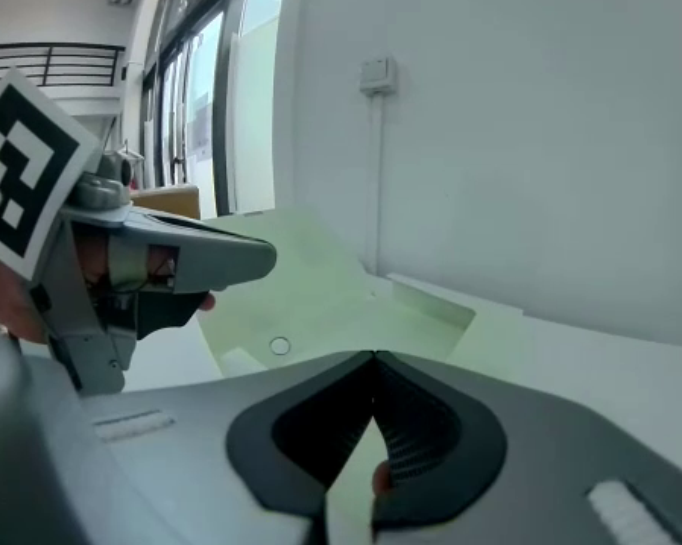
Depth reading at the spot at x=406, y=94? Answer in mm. 420 mm or so.
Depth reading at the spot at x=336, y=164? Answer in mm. 588 mm or so.
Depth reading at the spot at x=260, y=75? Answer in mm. 1058 mm or so.
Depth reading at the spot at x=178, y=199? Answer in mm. 771 mm or so.
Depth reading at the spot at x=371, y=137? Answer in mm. 505 mm or so.
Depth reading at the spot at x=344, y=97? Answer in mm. 506 mm or so.
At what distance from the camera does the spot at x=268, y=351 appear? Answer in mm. The spot at x=268, y=351 sits about 324 mm away.
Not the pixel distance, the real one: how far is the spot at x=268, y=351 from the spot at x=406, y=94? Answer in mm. Close to 581 mm.
